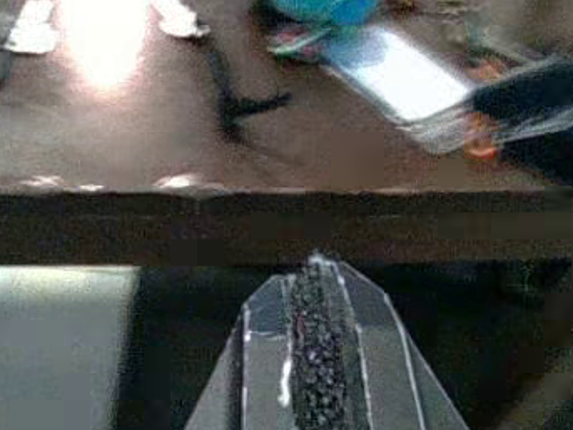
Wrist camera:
Along the viewing direction, how far away is the spot at (x=306, y=106)? Answer in a sentence. By my estimate, the spot at (x=306, y=106) is 14.1 inches from the camera.
Is the distance from the camera to the spot at (x=343, y=338) smaller than the distance from the camera to the spot at (x=40, y=174)? yes
Between the spot at (x=40, y=174) and the spot at (x=306, y=106), how far is it? Answer in a sentence. The distance separating the spot at (x=306, y=106) and the spot at (x=40, y=174) is roughly 5.6 inches.
